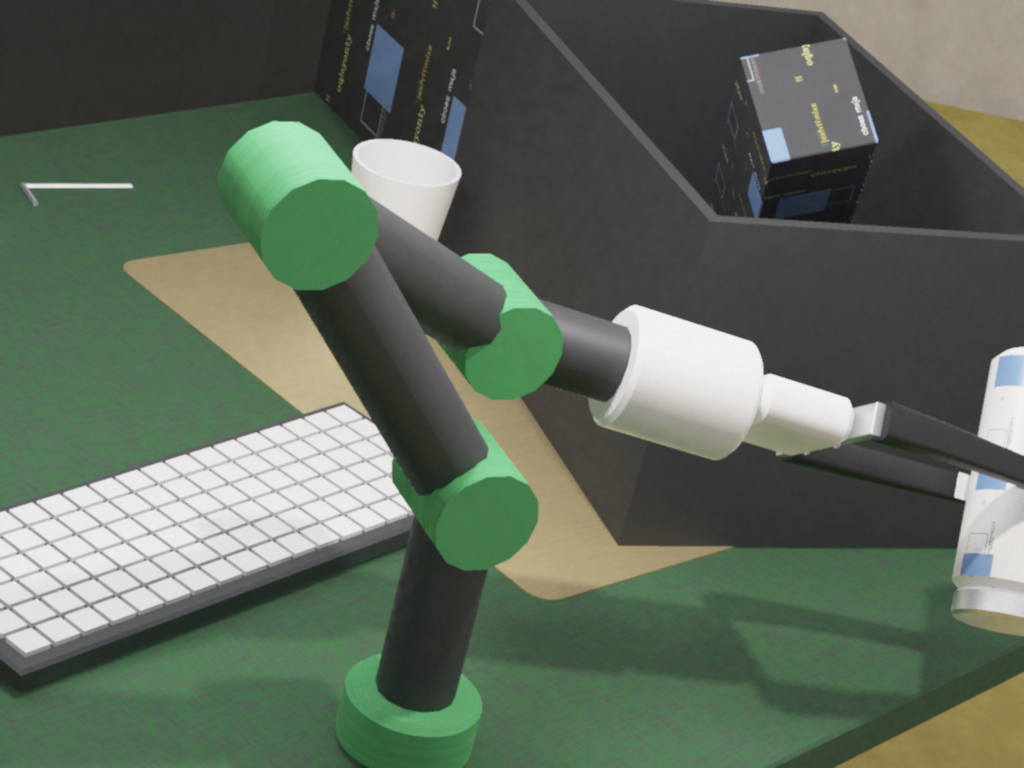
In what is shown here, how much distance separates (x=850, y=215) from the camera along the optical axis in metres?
1.597

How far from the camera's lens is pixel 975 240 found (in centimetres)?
147.2

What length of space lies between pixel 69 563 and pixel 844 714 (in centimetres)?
44.0

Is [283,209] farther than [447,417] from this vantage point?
No

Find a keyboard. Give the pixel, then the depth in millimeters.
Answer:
[190, 539], 1367 millimeters

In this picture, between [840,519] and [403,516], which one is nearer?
[403,516]

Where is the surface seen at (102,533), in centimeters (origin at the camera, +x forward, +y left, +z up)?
(135.2, 22.5, -8.2)

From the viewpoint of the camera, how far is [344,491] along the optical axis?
145.5 cm

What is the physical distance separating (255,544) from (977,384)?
18.37 inches

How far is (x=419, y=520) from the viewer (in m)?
1.193

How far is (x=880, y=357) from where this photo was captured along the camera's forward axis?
149.3 centimetres

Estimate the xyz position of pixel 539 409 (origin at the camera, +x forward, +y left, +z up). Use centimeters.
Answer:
(161.6, -1.8, -1.7)

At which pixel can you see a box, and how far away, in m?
(796, 137), 1.505 m

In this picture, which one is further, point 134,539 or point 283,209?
point 134,539

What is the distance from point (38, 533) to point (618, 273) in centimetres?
39.4

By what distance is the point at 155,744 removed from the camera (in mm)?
1227

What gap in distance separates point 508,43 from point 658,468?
36.0 cm

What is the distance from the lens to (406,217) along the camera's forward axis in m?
1.677

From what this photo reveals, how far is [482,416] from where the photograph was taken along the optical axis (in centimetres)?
160.9
